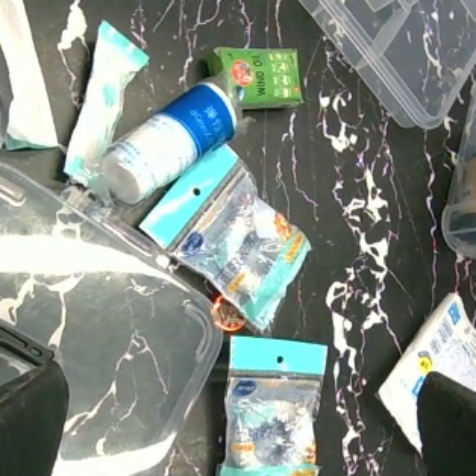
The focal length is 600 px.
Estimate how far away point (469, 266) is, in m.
0.489
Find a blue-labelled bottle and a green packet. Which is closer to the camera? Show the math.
Blue-labelled bottle: at (146, 159), depth ≈ 30.1 cm
Green packet: at (267, 75), depth ≈ 36.1 cm
Compare the depths: 30.1 < 36.1
Closer to the camera: blue-labelled bottle
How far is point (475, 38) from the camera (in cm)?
48.8
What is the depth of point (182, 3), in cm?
35.7
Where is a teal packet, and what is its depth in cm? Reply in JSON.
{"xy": [275, 372], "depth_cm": 36.7}
